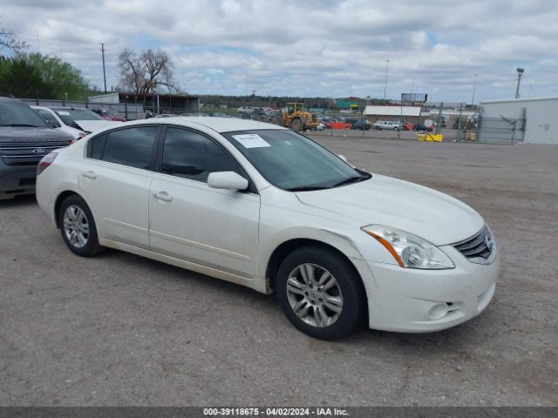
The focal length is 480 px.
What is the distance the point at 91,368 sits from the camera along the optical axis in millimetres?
3092

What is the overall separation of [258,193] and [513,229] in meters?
4.72

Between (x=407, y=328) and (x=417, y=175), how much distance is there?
10047 mm

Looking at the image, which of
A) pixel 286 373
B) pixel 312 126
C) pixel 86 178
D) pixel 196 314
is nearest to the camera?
pixel 286 373

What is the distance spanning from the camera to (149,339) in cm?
349

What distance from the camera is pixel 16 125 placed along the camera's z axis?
8.73 meters

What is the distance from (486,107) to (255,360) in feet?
141

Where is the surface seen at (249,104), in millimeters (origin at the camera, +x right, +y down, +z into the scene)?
(-3716, -13256, 60844)

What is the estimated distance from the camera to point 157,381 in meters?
2.97

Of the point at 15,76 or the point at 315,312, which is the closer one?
the point at 315,312

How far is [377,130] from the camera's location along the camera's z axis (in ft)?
206

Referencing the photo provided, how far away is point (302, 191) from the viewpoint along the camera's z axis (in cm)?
385

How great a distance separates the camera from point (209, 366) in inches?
124

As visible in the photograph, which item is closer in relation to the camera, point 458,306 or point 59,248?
point 458,306

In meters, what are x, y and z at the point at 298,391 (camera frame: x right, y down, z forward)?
(0.12, 1.10, 2.89)

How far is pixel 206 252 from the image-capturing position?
13.3 ft

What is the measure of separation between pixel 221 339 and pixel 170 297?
924 millimetres

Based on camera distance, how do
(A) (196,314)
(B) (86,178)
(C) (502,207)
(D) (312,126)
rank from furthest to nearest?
(D) (312,126) → (C) (502,207) → (B) (86,178) → (A) (196,314)

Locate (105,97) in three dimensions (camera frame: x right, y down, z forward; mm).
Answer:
(-24484, -15648, 67312)

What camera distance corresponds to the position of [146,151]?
4664mm

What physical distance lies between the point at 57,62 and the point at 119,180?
71.6 metres

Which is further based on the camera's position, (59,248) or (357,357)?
(59,248)

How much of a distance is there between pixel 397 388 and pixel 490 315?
1458mm
